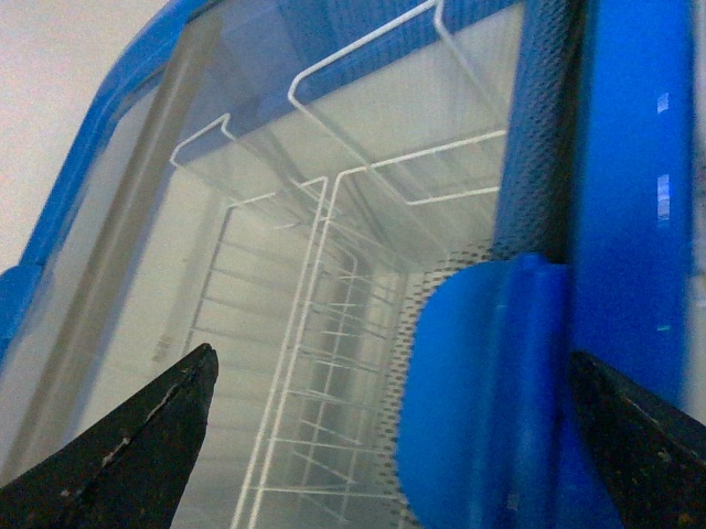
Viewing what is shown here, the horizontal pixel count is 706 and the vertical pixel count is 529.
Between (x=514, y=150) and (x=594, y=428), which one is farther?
(x=514, y=150)

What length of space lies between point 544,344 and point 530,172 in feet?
0.207

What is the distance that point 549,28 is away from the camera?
0.513ft

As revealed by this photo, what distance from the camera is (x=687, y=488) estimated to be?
0.224 feet

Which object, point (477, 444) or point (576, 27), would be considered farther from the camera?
point (576, 27)

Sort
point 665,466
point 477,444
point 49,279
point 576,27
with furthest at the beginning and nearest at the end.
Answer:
point 49,279
point 576,27
point 477,444
point 665,466

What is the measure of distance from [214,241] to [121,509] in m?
0.544

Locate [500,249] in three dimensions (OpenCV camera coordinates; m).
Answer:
(0.047, -0.007, 0.141)

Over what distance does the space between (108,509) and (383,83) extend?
0.982ft

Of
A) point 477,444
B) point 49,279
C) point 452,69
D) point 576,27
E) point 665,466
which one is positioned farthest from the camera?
point 49,279

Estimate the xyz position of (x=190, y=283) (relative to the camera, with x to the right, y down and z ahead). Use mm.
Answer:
(-208, 16, 563)

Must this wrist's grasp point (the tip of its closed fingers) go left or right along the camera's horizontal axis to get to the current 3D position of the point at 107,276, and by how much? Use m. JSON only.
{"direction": "left", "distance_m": 0.156}

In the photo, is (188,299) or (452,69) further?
(188,299)

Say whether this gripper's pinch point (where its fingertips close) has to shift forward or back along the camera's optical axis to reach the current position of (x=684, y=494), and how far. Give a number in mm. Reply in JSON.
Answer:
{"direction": "back", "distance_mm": 33}

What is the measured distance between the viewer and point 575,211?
11.9cm

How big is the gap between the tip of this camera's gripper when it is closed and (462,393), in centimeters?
2.1

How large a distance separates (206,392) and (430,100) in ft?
0.893

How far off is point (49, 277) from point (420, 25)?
423 millimetres

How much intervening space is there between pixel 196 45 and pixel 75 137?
0.874 feet

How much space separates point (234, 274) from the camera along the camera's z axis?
599mm

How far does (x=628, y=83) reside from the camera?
0.122 meters

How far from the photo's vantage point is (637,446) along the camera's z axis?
0.078 meters

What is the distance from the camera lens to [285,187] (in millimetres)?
514

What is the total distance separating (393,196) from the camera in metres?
0.449

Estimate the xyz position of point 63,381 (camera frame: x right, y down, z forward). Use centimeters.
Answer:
(-16.0, 6.2, 24.2)

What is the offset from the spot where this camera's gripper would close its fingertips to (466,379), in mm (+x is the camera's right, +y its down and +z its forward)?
(19, 5, 6)

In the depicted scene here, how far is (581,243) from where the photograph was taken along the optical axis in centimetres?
11.2
